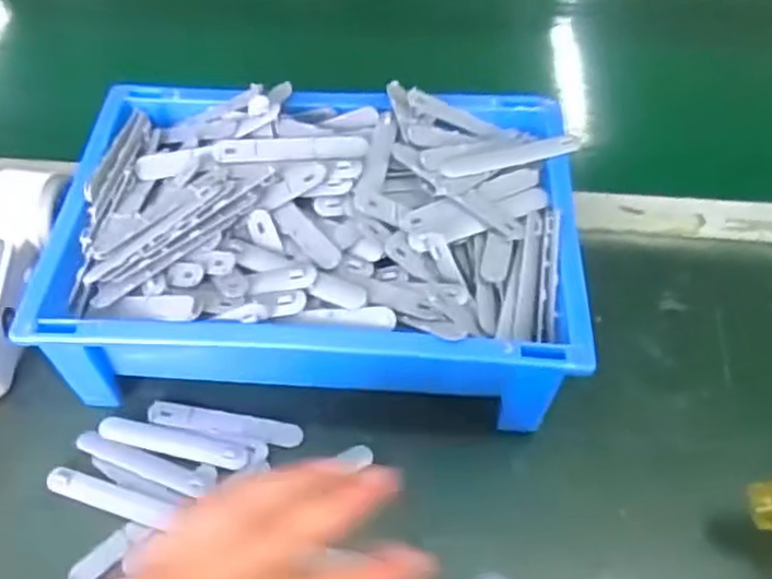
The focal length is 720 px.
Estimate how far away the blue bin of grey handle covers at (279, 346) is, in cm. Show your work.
Edge pixels: (9, 328), (596, 342)
Real size ≈ 37.6 cm
Size in the image = √((596 − 9)² + (342 − 328)²) = 587 px
Distance from the camera = focal length × real size ÷ size in the image = 720 × 37.6 ÷ 587 = 46.1 cm
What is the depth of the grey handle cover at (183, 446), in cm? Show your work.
Edge pixels: (99, 425), (248, 459)
Real size ≈ 9.2 cm
Size in the image = √((248 − 99)² + (459 − 425)²) = 153 px
Distance from the camera = focal length × real size ÷ size in the image = 720 × 9.2 ÷ 153 = 43.3 cm
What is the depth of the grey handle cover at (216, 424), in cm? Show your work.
Edge pixels: (147, 411), (303, 438)
Real size ≈ 9.7 cm
Size in the image = √((303 − 147)² + (438 − 411)²) = 158 px
Distance from the camera = focal length × real size ÷ size in the image = 720 × 9.7 ÷ 158 = 44.2 cm
